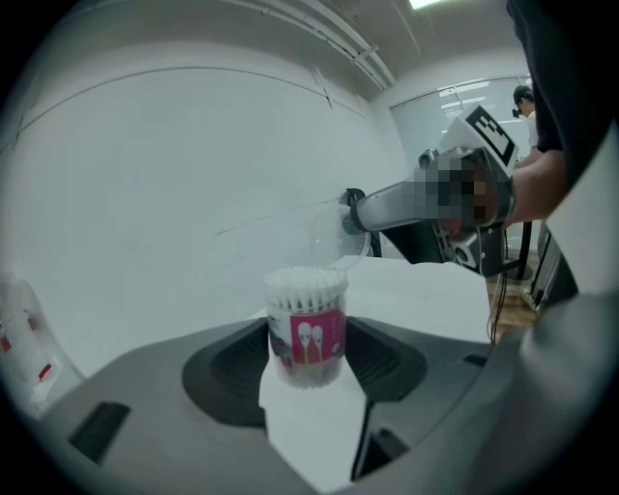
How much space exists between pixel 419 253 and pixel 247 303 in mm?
753

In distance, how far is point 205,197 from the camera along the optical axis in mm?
556

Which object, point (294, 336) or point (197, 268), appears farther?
point (197, 268)

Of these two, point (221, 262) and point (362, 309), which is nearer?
point (362, 309)

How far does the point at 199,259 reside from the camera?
0.550m

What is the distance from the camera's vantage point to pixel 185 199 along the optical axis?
500mm

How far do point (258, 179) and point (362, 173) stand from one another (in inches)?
45.11

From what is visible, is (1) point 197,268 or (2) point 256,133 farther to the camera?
(2) point 256,133

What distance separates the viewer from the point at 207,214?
567 millimetres

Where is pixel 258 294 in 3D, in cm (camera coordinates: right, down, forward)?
(-26.3, 24.6, 72.9)

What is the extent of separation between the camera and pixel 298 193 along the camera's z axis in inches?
34.72

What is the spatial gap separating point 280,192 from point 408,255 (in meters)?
0.788

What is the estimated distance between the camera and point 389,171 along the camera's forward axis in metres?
1.929

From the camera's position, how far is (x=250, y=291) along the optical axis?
69.9cm

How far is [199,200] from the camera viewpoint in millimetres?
541

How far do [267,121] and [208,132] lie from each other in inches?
14.82

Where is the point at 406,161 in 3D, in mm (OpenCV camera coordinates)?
(1524, -1341, 1826)

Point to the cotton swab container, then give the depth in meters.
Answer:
(306, 328), 0.072 meters
